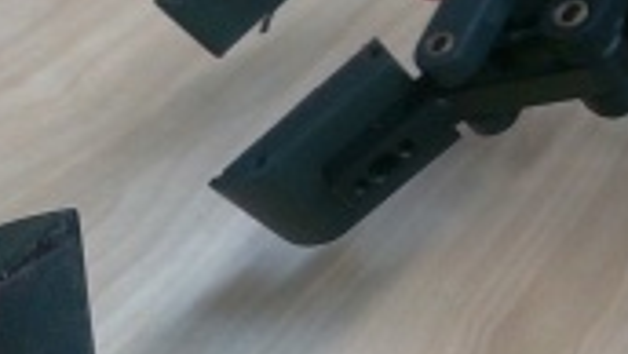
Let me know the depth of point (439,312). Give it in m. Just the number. 0.232
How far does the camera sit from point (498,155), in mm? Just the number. 272
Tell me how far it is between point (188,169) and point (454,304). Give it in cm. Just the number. 9.7
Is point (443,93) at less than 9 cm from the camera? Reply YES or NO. NO
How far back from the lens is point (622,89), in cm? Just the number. 11.7
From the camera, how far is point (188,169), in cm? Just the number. 26.4
